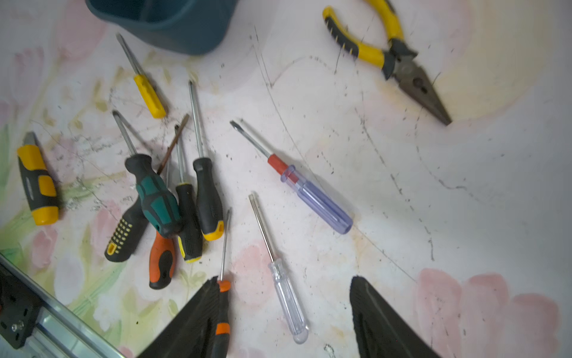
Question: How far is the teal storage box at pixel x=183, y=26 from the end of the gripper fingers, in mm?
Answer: Close to 238 mm.

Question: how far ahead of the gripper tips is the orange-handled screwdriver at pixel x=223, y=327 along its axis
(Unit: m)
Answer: 0.058 m ahead.

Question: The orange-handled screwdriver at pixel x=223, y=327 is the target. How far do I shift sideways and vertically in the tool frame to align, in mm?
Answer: Shift 63 mm left and 139 mm down.

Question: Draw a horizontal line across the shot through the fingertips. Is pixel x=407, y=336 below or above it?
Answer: Pixel x=407, y=336 appears below the fingertips in the shot.

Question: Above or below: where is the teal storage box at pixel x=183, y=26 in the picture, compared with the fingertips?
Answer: In the picture, the teal storage box at pixel x=183, y=26 is above the fingertips.

